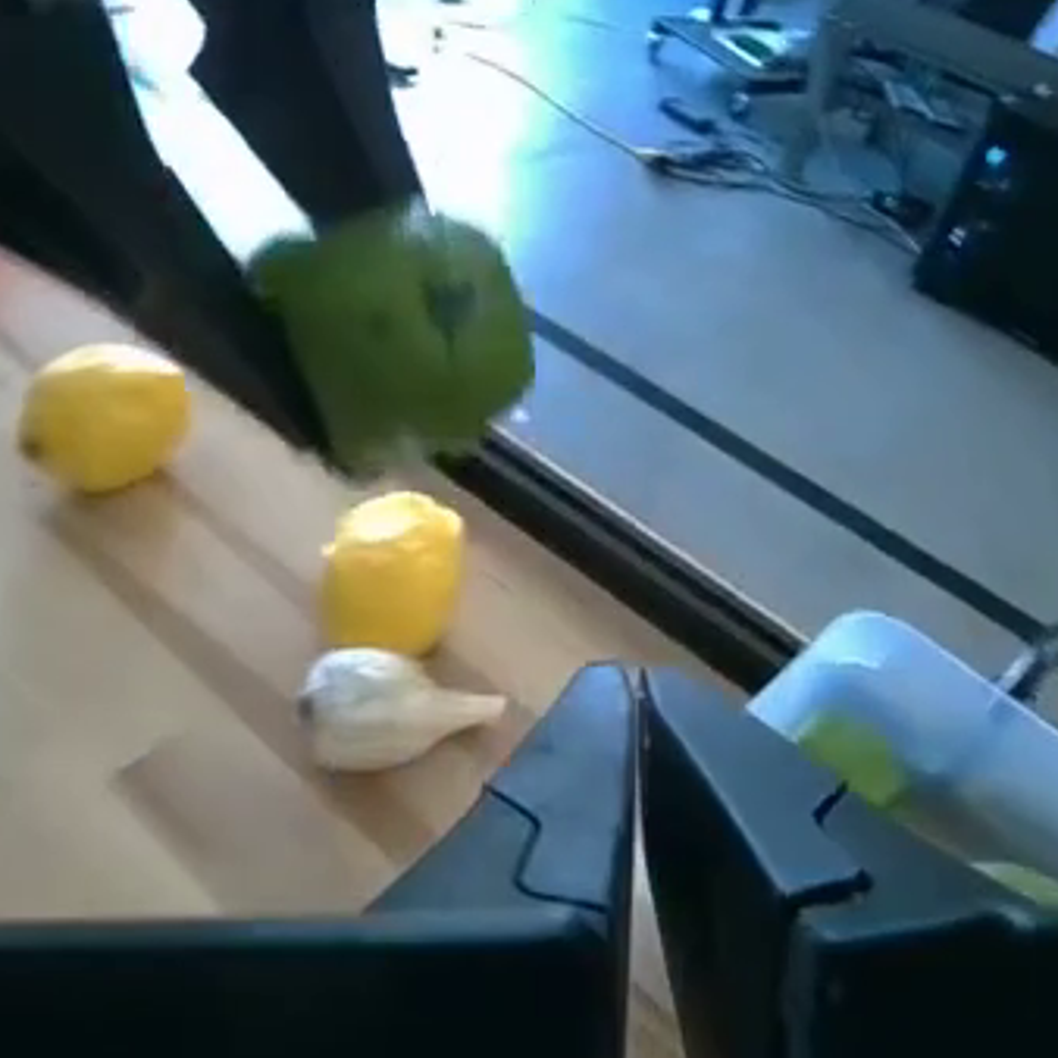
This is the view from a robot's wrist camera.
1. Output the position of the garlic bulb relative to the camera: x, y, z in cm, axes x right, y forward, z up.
-5.2, 30.0, -5.3
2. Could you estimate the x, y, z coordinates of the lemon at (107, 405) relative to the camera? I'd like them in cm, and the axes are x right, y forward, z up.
-16.1, 36.3, 4.6
